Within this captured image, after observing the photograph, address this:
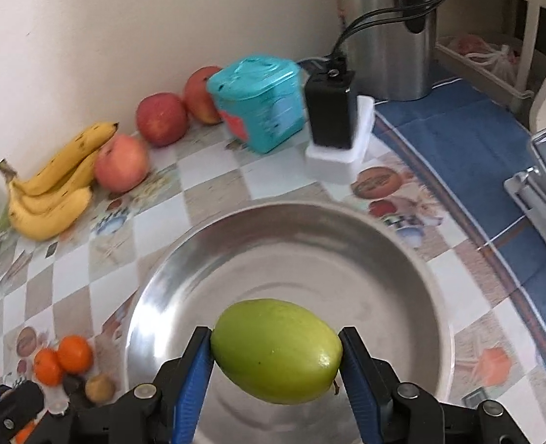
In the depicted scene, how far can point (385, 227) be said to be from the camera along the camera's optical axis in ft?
0.68

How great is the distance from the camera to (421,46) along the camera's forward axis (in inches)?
11.58

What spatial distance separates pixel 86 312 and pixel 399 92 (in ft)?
1.46

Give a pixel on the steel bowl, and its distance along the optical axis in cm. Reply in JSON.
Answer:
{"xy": [401, 263], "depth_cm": 19.4}

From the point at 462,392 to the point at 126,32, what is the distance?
54.5 centimetres

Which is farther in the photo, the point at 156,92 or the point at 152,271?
the point at 156,92

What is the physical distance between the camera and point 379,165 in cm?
28.5

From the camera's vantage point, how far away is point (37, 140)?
1.210 ft

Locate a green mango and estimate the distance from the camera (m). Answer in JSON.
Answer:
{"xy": [277, 351], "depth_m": 0.091}

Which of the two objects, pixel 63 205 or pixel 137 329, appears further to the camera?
pixel 63 205

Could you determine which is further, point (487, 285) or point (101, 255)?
point (101, 255)

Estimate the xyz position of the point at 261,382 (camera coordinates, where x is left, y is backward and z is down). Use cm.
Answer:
(0.4, -9.1, 5.4)

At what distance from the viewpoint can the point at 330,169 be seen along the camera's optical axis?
0.895 feet

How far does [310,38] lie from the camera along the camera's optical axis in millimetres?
427

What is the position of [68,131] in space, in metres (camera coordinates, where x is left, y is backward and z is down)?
(0.325, -0.388, -0.156)

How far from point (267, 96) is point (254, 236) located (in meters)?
0.14

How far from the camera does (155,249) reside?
28.2 cm

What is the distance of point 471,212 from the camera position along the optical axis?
0.758 feet

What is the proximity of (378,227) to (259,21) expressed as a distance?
14.62 inches
